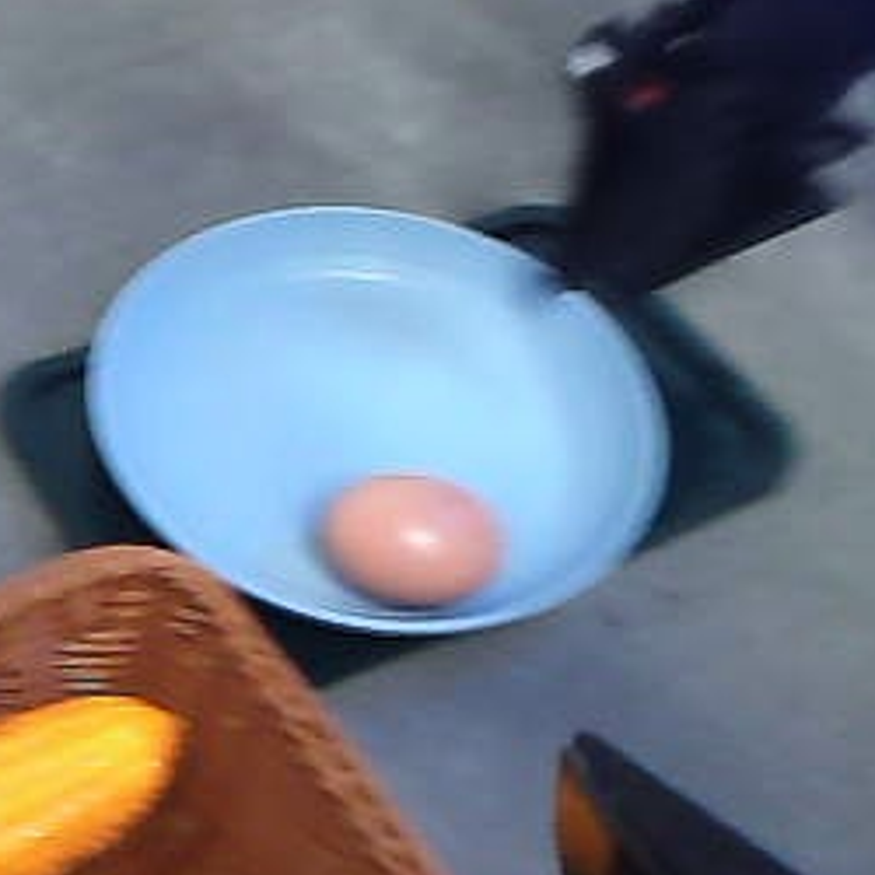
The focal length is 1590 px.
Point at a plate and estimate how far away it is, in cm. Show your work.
Location: (302, 351)
Edges: (99, 327), (654, 512)
Apparent size = sqrt((654 - 99)^2 + (512 - 327)^2) = 585 px
Actual size ≈ 21.1 cm
Distance = focal length * actual size / apparent size = 1590 * 21.1 / 585 = 57.3 cm
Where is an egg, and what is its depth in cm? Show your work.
Location: (411, 540)
Edges: (323, 522), (501, 558)
Apparent size = sqrt((501 - 323)^2 + (558 - 522)^2) = 182 px
Actual size ≈ 6.1 cm
Distance = focal length * actual size / apparent size = 1590 * 6.1 / 182 = 53.3 cm
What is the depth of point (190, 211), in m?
0.683
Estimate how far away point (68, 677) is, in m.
0.481
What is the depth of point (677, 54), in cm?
51.9
